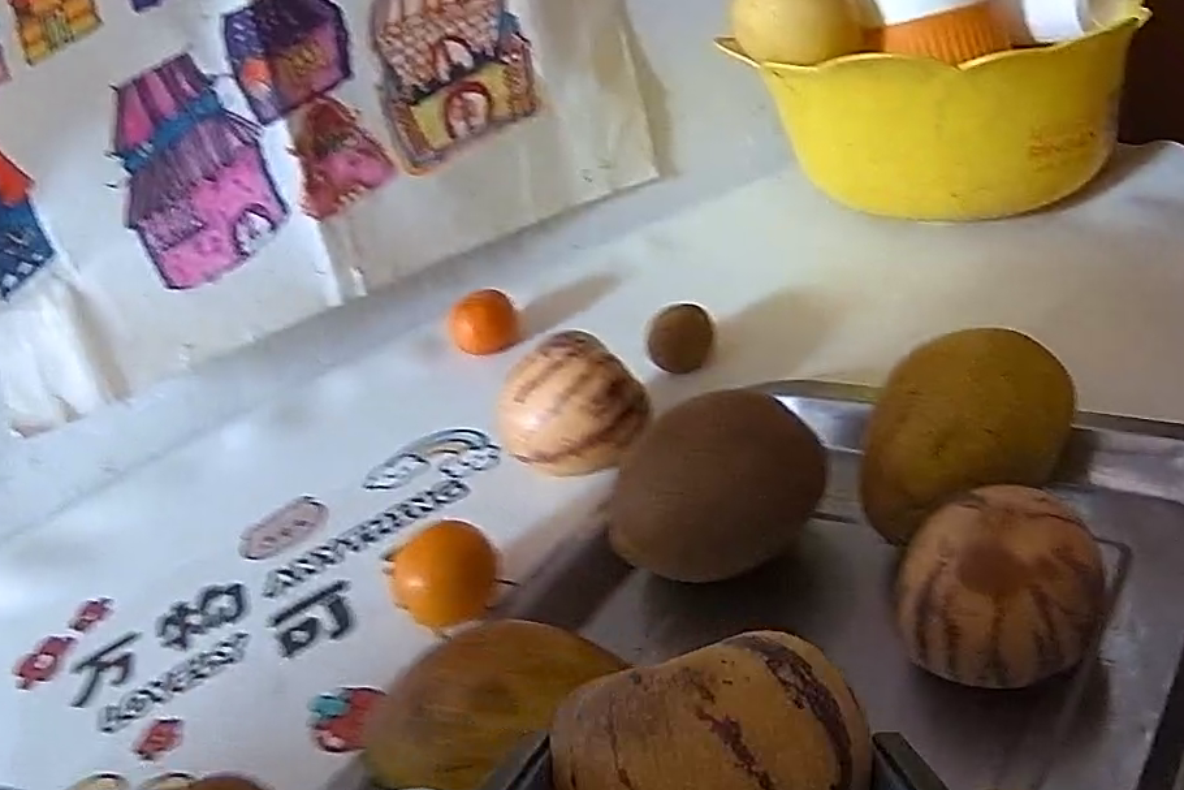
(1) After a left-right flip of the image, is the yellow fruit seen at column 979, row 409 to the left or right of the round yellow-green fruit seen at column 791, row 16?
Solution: Left
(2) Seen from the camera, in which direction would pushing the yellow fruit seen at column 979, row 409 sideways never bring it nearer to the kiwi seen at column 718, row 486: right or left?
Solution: Right
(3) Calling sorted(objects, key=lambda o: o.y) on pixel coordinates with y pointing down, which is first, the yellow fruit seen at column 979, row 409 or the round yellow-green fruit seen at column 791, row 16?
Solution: The round yellow-green fruit
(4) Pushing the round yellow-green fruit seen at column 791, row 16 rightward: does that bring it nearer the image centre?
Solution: No
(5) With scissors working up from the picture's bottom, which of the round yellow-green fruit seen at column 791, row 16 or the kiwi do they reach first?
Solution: The kiwi
